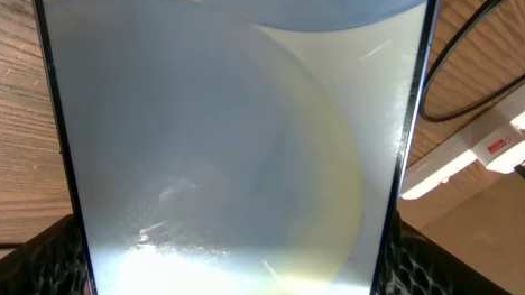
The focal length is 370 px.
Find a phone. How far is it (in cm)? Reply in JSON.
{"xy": [236, 18], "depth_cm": 6.7}
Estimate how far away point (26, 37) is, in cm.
15.5
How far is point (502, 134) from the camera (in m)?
0.384
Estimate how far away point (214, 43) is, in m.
0.069
